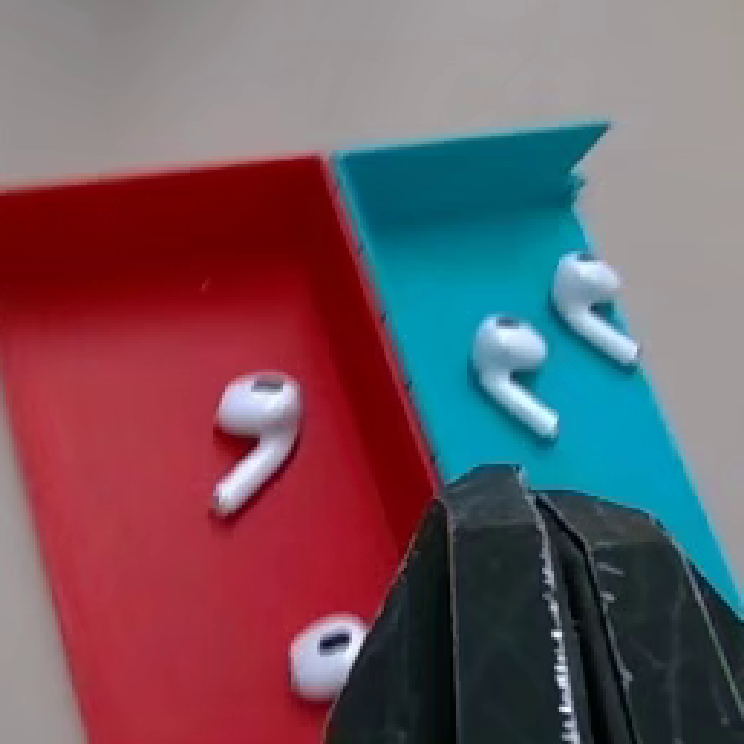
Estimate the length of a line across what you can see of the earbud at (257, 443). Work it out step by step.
Physical size ~ 2.6 cm
Edge pixels: (256, 493), (260, 372)
Size in the image = sqrt((260 - 256)**2 + (493 - 372)**2) = 121 px
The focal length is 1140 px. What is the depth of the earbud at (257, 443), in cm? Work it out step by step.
Distance = focal length * physical size / size in the image = 1140 * 2.6 / 121 = 24.5 cm
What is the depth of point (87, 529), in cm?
22.7
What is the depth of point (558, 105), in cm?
31.7
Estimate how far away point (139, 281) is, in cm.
24.9
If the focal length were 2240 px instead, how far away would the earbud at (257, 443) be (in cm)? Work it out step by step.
Distance = focal length * physical size / size in the image = 2240 * 2.6 / 121 = 48.1 cm
